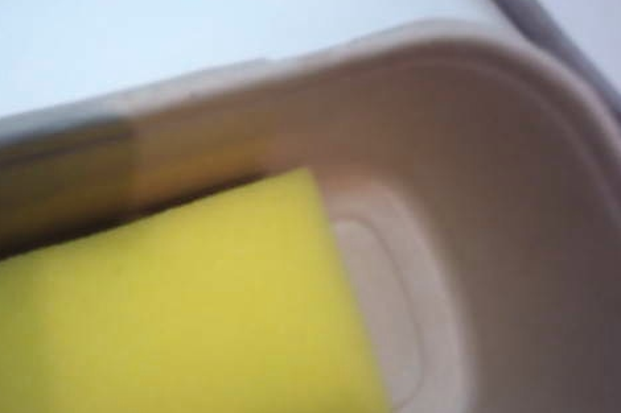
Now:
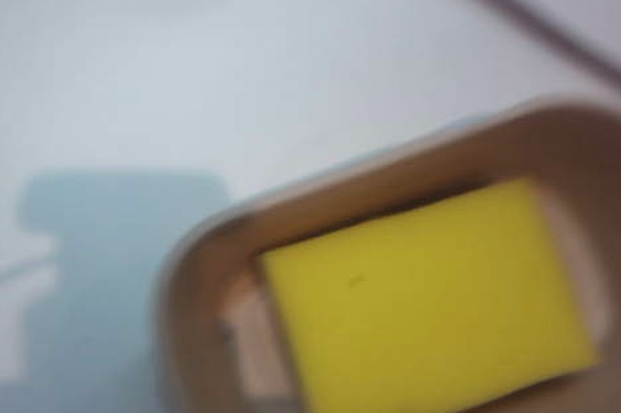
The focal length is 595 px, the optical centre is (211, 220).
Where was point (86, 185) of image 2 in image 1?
out of view
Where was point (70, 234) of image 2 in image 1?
out of view
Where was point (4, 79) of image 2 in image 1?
out of view
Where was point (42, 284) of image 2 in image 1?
out of view
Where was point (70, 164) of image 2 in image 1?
out of view
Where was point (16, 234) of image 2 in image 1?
out of view
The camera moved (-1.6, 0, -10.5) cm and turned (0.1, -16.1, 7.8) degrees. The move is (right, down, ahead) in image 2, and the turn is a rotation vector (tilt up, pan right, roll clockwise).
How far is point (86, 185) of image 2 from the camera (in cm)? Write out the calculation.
Match in image 1: out of view, so can't triangulate
Depth by eye ≈ 26.0 cm
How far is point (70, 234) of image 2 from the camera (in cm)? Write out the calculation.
Match in image 1: out of view, so can't triangulate
Depth by eye ≈ 25.8 cm
